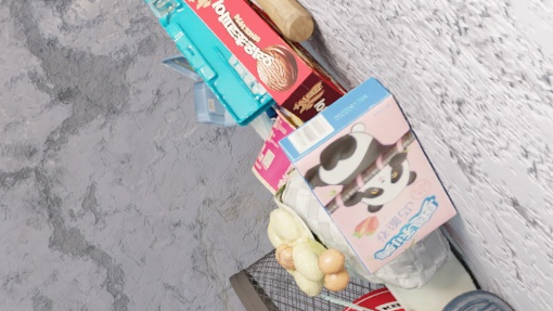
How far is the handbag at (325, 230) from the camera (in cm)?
93.3
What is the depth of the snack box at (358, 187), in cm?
76.4
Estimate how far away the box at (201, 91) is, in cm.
135.2
